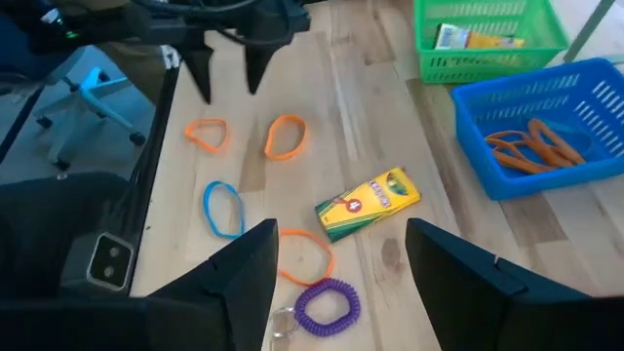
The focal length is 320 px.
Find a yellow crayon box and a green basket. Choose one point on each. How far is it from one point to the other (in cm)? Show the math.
Yellow crayon box: at (369, 203), depth ≈ 30.3 cm
Green basket: at (487, 45), depth ≈ 37.0 cm
Offset in the image plane ≈ 23.6 cm
Depth offset = 37.0 − 30.3 = 6.7 cm
Total distance = √(offset in the image plane² + depth offset²) = √(23.6² + 6.7²) = 24.5 cm
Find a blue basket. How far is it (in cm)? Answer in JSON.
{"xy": [545, 127], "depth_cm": 32.6}
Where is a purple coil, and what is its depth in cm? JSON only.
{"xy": [328, 302], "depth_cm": 27.1}
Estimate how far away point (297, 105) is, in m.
0.405
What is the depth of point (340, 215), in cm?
30.0
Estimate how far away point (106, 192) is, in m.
0.331
